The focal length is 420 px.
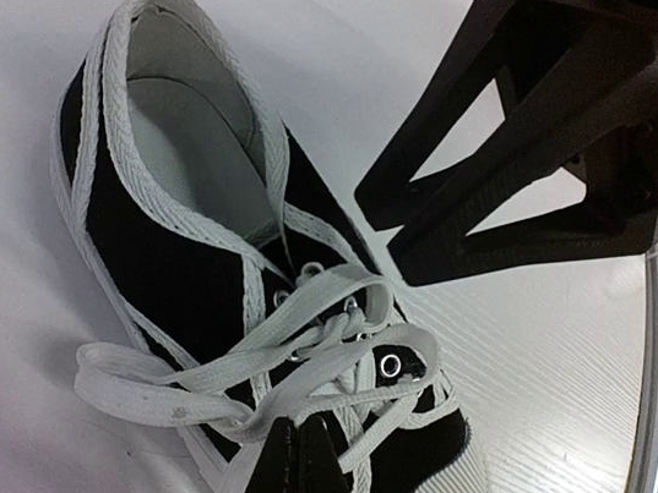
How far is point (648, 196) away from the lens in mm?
90

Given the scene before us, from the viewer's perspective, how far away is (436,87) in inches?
4.25

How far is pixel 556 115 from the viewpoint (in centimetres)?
7.7

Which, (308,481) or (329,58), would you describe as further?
(329,58)

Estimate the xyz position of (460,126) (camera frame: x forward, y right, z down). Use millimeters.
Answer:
(286, 96, -86)

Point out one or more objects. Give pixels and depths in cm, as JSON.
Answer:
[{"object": "shoe", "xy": [170, 277], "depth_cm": 10.5}]

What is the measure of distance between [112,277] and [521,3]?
0.470 feet

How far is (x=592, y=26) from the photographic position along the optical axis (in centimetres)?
7.5

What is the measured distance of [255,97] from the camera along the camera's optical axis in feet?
0.372

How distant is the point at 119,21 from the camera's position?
0.092 metres

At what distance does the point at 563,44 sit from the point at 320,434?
0.121m

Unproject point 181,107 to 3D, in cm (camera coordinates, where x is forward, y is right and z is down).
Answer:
(14.9, -5.7, -5.4)

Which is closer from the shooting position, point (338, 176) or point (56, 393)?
point (56, 393)

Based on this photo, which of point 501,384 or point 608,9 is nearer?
point 608,9

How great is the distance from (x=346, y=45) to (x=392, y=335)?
0.209 metres

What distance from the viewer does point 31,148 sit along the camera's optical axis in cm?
14.8

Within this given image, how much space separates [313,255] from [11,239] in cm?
12.4

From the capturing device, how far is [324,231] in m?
0.116
